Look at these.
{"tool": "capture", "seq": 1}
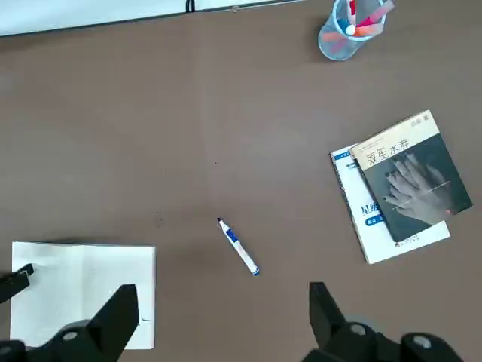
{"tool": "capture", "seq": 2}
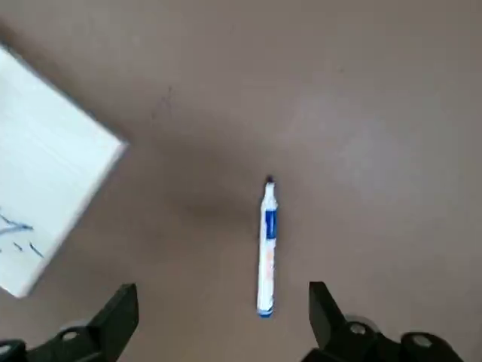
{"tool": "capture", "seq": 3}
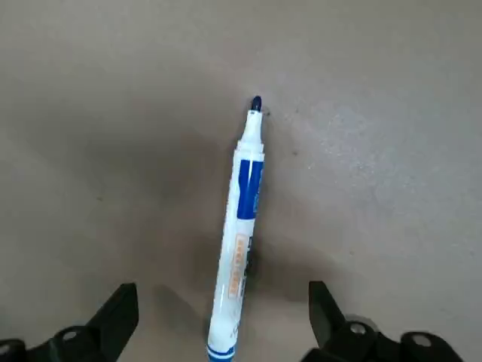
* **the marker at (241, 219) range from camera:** 140 millimetres
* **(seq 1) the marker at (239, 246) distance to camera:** 583 millimetres
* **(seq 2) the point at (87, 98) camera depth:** 280 millimetres
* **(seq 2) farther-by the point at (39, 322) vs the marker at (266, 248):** 49 millimetres
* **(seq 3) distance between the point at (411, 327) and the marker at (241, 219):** 109 millimetres
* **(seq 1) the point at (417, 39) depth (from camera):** 586 millimetres
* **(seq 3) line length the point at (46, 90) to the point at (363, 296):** 197 millimetres
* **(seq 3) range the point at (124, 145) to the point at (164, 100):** 31 millimetres
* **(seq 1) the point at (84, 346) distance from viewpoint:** 90 millimetres
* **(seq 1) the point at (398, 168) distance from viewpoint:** 565 millimetres
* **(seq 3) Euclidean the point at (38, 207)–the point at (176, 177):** 79 millimetres
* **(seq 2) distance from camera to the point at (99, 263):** 302 millimetres
